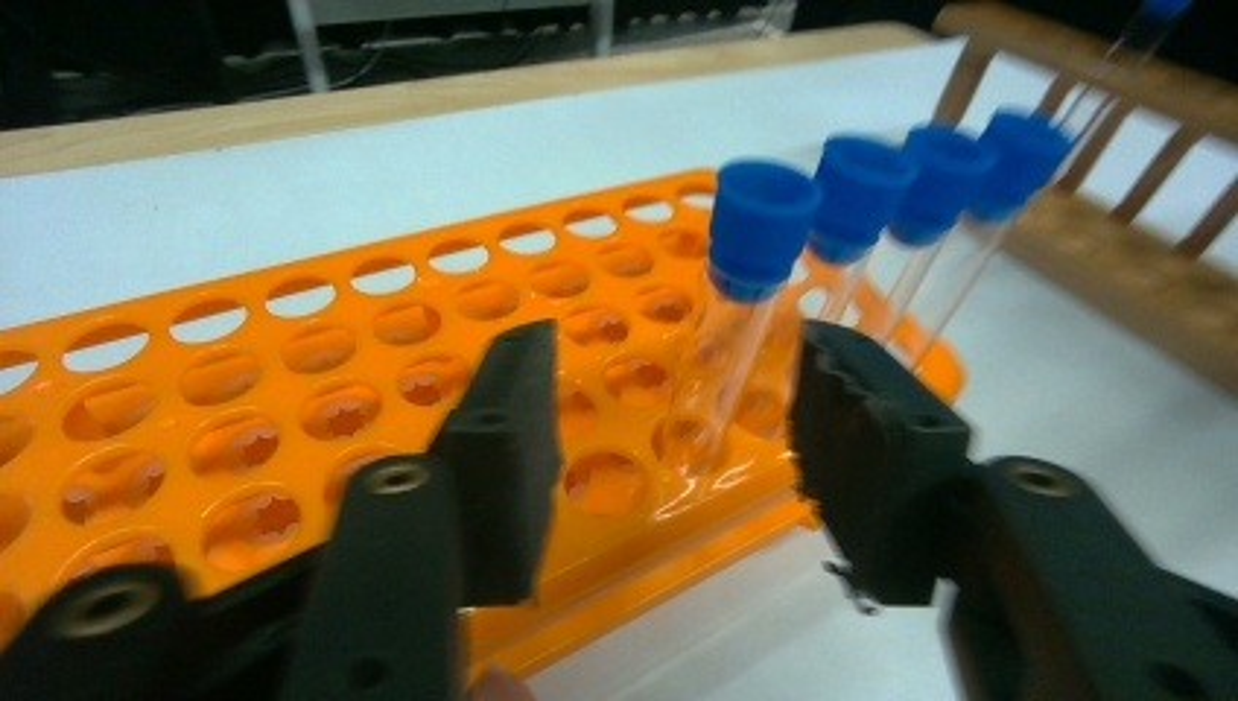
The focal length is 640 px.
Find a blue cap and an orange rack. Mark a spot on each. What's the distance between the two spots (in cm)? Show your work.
Blue cap: pixel (766, 197), depth ≈ 10.0 cm
Orange rack: pixel (202, 401), depth ≈ 14.7 cm
Difference in the image plane ≈ 12.6 cm
Depth difference = 14.7 - 10.0 = 4.7 cm
Straight-line distance = sqrt(difference in the image plane^2 + depth difference^2) = sqrt(12.6^2 + 4.7^2) = 13.4 cm
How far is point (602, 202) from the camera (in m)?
0.216
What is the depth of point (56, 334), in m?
0.154
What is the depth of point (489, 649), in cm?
11.9
